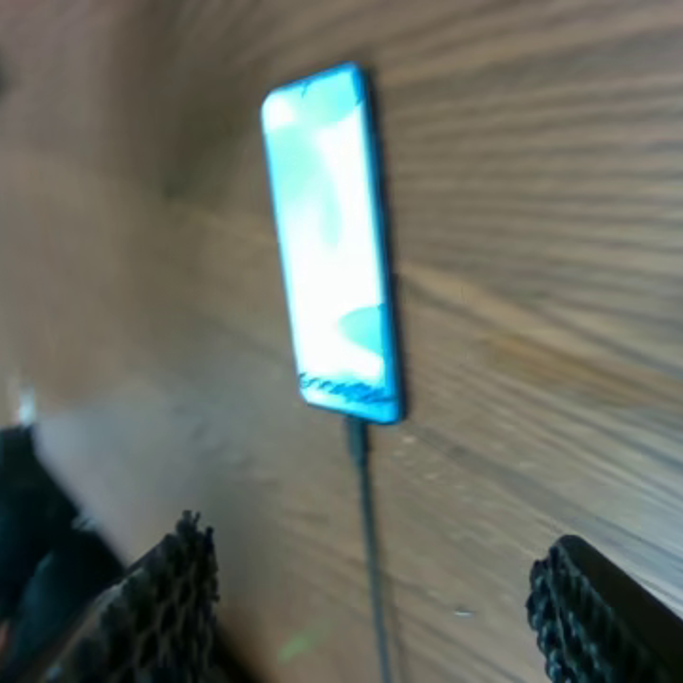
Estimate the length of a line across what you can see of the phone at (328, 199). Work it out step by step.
True span ≈ 15.7 cm
Edge pixels: (311, 76), (358, 416)
Span in the image = √((358 - 311)² + (416 - 76)²) = 343 px
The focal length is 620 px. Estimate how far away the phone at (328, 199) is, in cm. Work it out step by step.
Distance from the camera = focal length · true span / span in the image = 620 · 15.7 / 343 = 28.4 cm
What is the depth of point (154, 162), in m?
0.415
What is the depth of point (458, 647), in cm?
30.2
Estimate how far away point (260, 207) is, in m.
0.337
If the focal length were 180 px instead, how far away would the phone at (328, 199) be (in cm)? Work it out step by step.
Distance from the camera = focal length · true span / span in the image = 180 · 15.7 / 343 = 8.2 cm
